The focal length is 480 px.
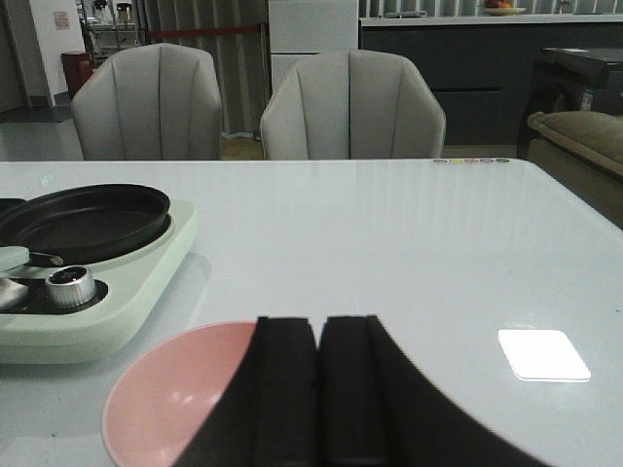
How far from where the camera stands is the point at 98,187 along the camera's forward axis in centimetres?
56.3

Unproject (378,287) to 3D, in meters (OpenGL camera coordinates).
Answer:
(0.073, -0.068, -0.501)

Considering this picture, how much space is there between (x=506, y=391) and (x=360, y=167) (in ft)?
1.891

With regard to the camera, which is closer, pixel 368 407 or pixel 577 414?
pixel 368 407

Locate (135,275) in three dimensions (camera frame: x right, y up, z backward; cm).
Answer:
(-14.8, -4.6, -41.3)

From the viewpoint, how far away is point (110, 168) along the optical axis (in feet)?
2.944

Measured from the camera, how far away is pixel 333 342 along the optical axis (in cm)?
10.2

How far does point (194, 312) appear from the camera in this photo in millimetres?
463

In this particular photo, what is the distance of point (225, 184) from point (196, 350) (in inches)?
19.81

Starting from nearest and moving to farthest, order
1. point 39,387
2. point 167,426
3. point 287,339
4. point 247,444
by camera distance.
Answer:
point 247,444
point 287,339
point 167,426
point 39,387

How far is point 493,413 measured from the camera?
34.2cm

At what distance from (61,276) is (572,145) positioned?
149.0 centimetres

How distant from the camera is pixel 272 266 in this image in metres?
0.547

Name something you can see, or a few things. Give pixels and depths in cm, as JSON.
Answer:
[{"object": "pink bowl", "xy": [175, 399], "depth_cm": 32.3}]

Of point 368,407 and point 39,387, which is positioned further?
point 39,387

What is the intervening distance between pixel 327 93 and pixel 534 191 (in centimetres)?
75.6

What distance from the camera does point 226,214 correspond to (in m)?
0.688

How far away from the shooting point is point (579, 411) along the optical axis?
34.2cm
